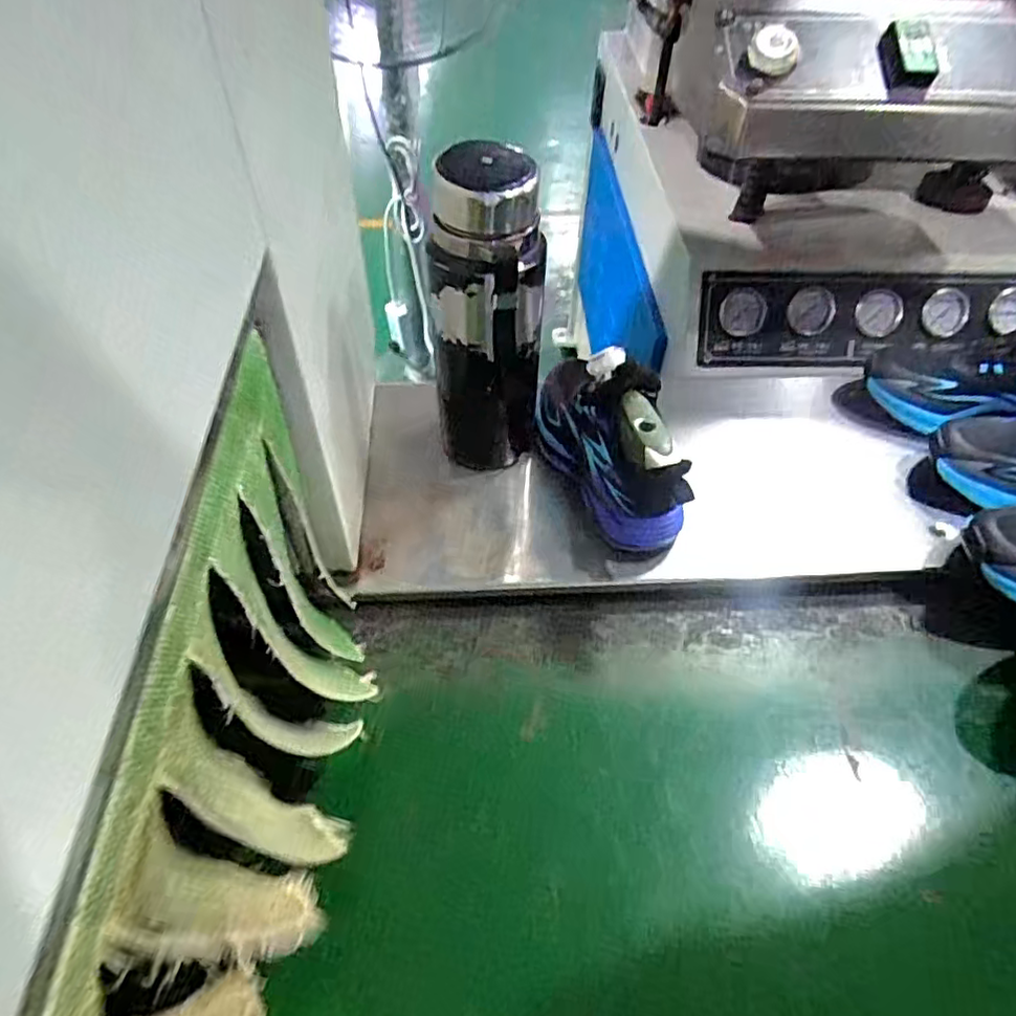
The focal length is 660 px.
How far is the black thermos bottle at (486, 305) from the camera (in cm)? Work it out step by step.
Opposite edges: (486, 139), (486, 471)
Real size ≈ 24.8 cm
Size in pixels = 471 - 139 = 332 px
Distance from the camera = focal length * real size / size in pixels = 660 * 24.8 / 332 = 49.3 cm
